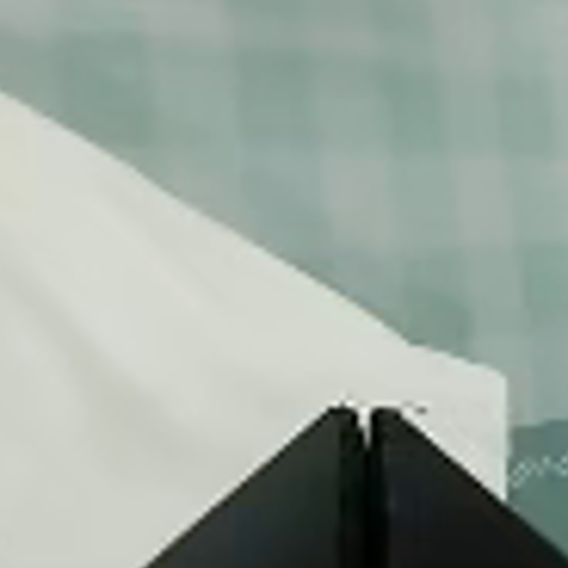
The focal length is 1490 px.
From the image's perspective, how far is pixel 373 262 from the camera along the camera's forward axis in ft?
1.880

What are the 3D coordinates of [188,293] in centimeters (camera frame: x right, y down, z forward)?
(-3.1, 0.3, 48.7)

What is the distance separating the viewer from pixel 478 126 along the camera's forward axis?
632 mm

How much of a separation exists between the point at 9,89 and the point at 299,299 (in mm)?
127

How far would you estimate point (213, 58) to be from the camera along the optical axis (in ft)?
1.736

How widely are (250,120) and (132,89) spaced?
5.3 centimetres

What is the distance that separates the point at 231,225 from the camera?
52.4 centimetres

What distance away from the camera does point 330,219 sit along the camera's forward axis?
560 mm

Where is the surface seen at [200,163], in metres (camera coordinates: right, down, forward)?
(-0.029, -0.042, 0.519)

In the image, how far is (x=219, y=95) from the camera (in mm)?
529

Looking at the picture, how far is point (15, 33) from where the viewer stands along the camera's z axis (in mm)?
472

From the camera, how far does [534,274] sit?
64.4 centimetres

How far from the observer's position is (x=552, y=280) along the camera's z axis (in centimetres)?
65.3

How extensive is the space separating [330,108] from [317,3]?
0.136 feet

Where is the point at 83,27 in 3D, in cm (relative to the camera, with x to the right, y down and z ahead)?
(-6.6, -8.4, 49.1)
